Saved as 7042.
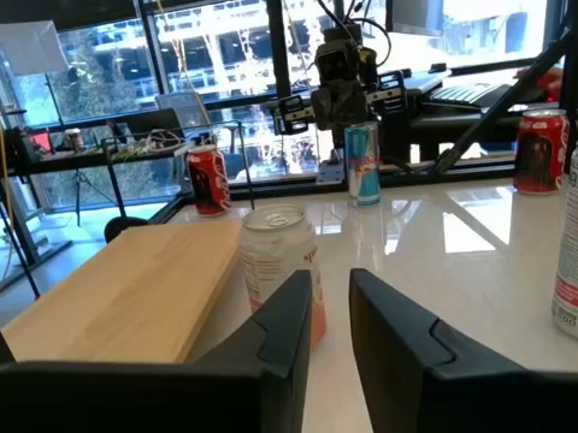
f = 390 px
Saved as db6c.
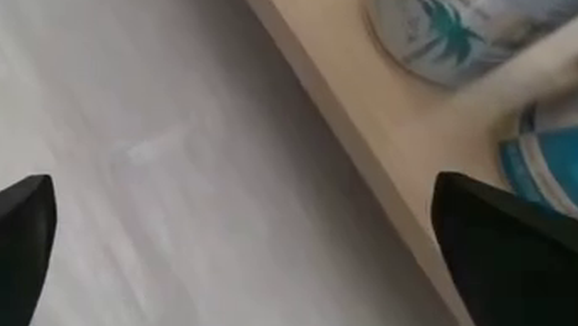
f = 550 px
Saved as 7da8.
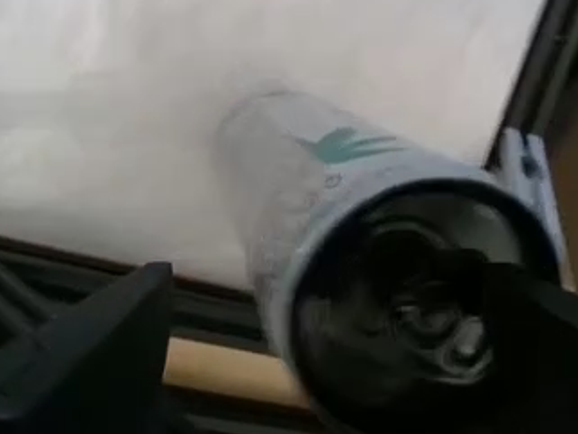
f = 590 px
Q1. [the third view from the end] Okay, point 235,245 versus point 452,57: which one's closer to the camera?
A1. Point 235,245.

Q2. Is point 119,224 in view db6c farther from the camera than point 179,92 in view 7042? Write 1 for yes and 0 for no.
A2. 0

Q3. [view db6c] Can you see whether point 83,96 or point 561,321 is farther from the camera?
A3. Point 83,96.

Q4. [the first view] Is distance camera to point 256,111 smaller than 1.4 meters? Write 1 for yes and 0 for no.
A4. 0

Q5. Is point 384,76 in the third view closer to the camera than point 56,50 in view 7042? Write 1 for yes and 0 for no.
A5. 1

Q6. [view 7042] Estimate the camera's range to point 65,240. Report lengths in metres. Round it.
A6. 3.1 meters.

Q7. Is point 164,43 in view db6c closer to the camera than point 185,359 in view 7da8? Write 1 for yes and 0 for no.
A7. 1

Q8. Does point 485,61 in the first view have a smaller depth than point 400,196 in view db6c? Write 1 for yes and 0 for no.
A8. 0

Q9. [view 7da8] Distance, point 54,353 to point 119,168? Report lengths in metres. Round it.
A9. 0.2 meters.

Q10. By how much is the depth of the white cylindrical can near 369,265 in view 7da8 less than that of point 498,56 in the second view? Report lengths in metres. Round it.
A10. 0.1 meters.

